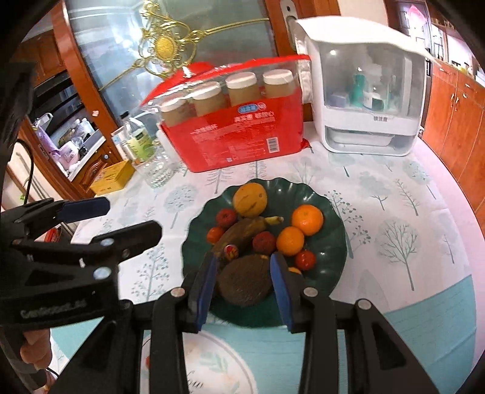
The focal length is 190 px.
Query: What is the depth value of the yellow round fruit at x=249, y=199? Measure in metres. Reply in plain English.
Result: Relative to the camera, the yellow round fruit at x=249, y=199 sits at a depth of 0.275 metres.
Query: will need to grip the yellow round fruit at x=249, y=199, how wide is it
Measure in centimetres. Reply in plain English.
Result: The real-world width of the yellow round fruit at x=249, y=199 is close to 5.8 centimetres.
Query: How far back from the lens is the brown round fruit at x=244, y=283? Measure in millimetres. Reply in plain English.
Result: The brown round fruit at x=244, y=283 lies at roughly 193 millimetres from the camera.
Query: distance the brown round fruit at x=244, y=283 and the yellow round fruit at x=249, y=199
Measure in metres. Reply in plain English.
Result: The distance separating the brown round fruit at x=244, y=283 and the yellow round fruit at x=249, y=199 is roughly 0.127 metres.
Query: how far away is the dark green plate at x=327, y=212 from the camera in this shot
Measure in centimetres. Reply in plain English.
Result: The range from the camera to the dark green plate at x=327, y=212 is 25.9 centimetres.
